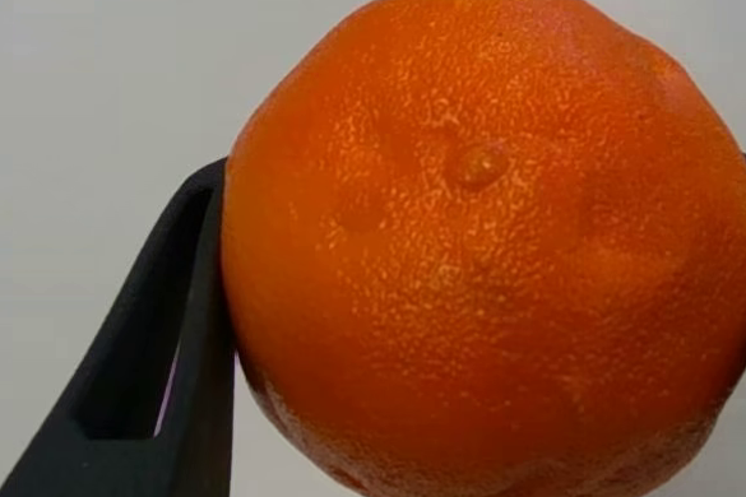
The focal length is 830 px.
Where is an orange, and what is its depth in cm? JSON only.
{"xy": [497, 226], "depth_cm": 8.0}
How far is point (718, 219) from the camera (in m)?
0.091
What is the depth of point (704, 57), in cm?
29.1
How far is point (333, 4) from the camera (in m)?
0.334
